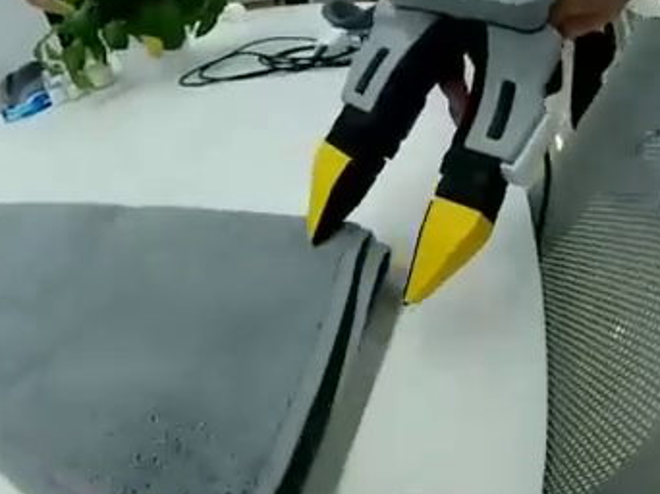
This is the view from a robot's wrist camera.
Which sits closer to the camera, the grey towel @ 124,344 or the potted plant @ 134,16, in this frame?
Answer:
The grey towel
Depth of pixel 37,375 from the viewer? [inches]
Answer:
6.3 in
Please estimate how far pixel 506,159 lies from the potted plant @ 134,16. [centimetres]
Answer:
63.2 cm
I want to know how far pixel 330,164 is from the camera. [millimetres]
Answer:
194 mm
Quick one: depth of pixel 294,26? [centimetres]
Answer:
97.2 cm
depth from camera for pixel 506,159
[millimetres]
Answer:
145 mm
